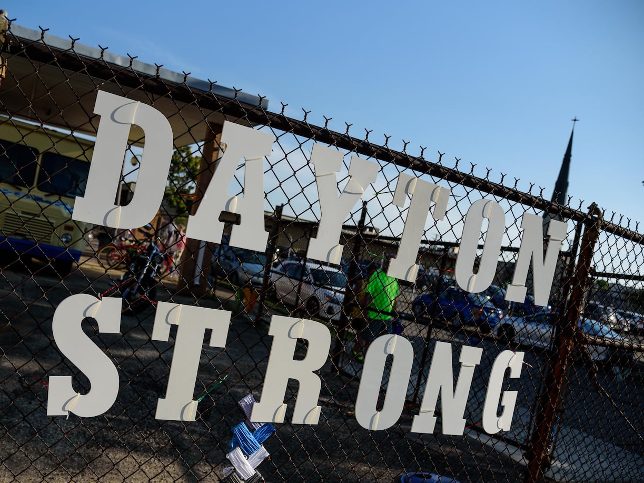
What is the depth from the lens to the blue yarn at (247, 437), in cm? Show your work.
Edge pixels: (232, 427), (252, 454)
Physical size across the view ~ 13.6 cm
Apparent size = sqrt((252 - 232)**2 + (454 - 427)**2) = 34 px
Focal length ~ 510 px
Depth = focal length * physical size / apparent size = 510 * 13.6 / 34 = 204.0 cm
